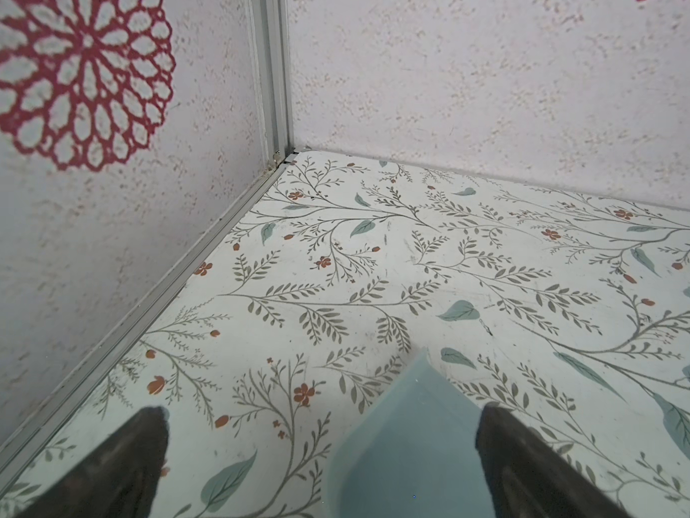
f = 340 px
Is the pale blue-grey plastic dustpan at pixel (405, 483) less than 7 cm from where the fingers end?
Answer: nope
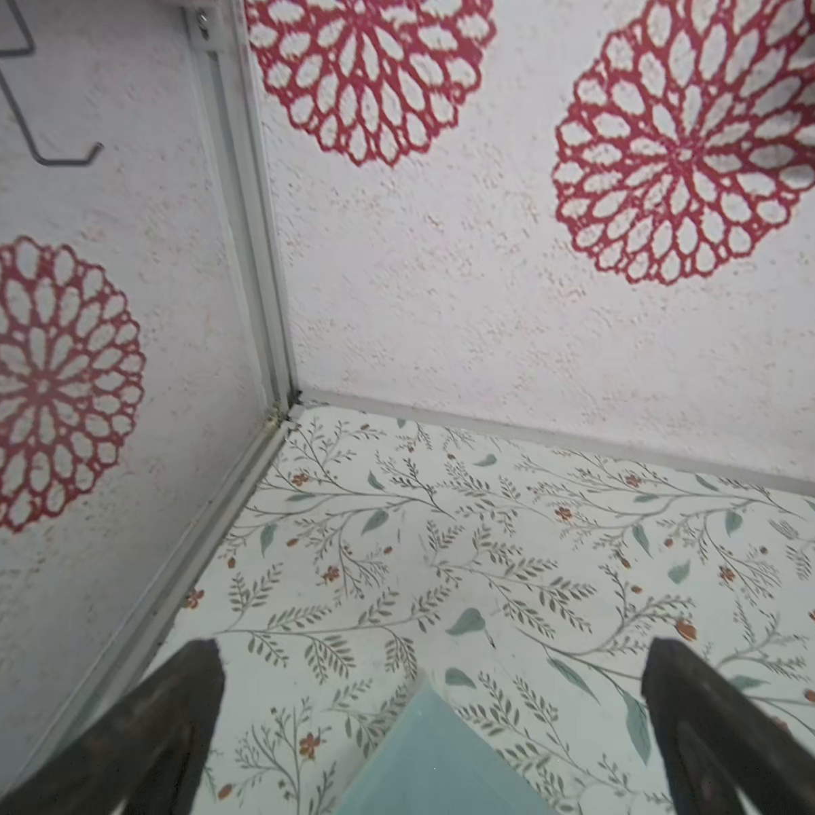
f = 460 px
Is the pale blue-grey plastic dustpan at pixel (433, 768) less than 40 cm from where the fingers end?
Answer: yep
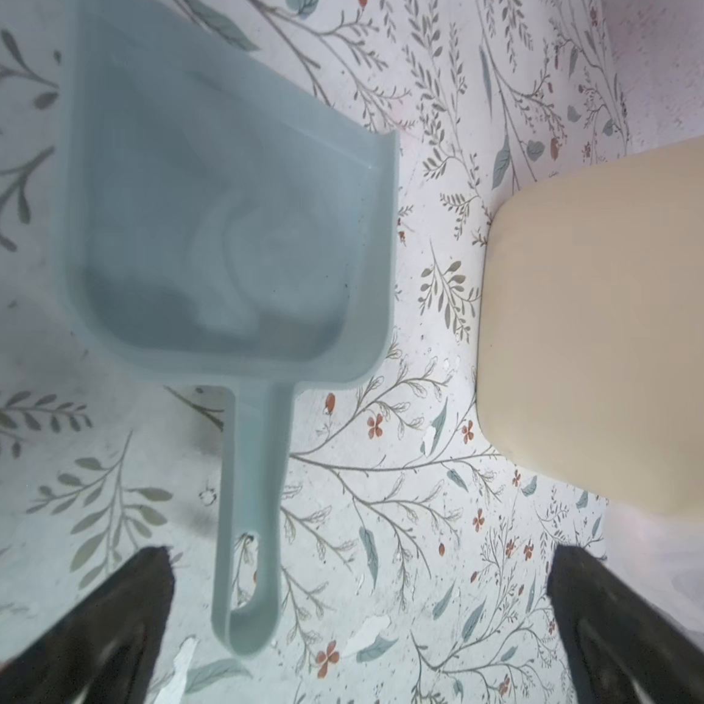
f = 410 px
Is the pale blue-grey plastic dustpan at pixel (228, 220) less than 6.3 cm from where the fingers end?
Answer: nope
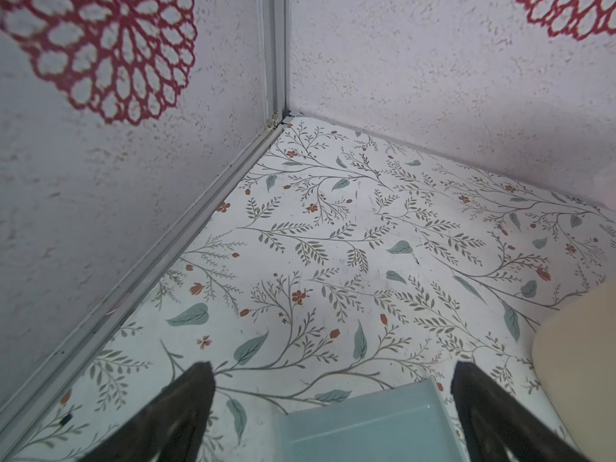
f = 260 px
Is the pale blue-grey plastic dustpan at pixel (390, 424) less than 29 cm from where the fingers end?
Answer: yep
